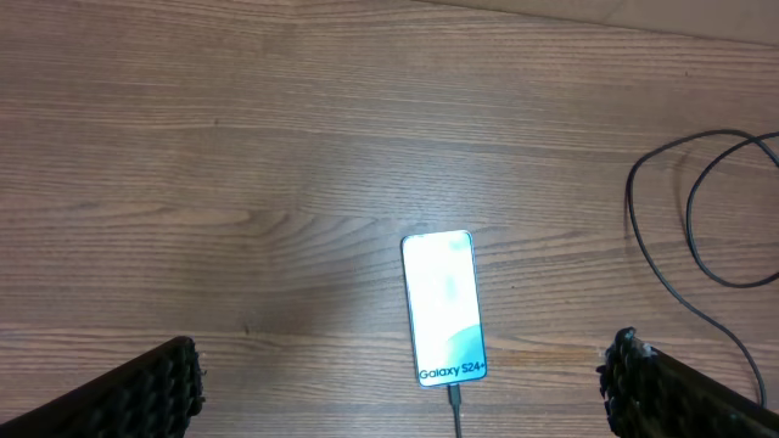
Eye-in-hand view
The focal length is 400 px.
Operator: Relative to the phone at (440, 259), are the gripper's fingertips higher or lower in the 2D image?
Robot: lower
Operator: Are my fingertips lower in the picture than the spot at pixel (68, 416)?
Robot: no
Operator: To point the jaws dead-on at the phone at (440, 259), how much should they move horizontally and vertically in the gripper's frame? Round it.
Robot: right by 5 cm, then down by 15 cm
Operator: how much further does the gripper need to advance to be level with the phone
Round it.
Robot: 29 cm
